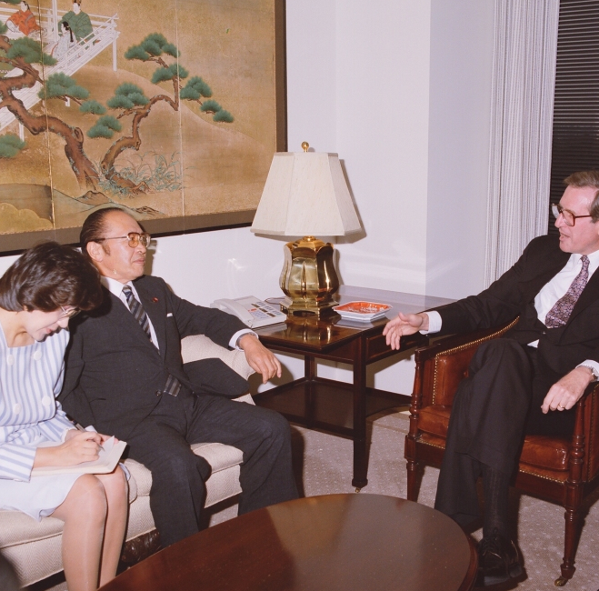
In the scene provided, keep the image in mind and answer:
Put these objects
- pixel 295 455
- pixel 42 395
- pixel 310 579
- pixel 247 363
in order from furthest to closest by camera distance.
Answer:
1. pixel 295 455
2. pixel 247 363
3. pixel 42 395
4. pixel 310 579

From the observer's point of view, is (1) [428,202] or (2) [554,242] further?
(1) [428,202]

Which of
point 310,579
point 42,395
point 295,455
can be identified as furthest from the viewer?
point 295,455

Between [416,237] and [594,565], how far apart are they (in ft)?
6.09

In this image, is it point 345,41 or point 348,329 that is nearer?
point 348,329

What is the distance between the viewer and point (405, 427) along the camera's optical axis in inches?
158

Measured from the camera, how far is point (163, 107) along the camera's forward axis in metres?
3.44

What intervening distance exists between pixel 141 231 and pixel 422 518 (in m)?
1.39

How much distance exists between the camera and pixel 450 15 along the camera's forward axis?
152 inches

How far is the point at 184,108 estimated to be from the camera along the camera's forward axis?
3.52 metres

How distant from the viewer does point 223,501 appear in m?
2.86

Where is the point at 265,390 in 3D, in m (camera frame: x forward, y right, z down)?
(4.10, -0.17, 0.49)

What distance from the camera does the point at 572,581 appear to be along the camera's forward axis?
2586 mm

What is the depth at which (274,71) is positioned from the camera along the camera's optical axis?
3889mm

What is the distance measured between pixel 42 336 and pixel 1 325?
116mm

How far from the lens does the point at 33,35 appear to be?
2941 mm

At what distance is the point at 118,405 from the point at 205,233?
1.22 metres

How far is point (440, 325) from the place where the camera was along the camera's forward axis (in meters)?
3.16

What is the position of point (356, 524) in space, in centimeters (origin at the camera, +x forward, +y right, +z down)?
(212, 16, 62)

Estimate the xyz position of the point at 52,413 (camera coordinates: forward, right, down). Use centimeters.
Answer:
(248, -76, 36)

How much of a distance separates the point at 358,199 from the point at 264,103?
2.35ft

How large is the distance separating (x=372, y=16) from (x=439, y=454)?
2259 millimetres

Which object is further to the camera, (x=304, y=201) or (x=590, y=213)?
(x=304, y=201)
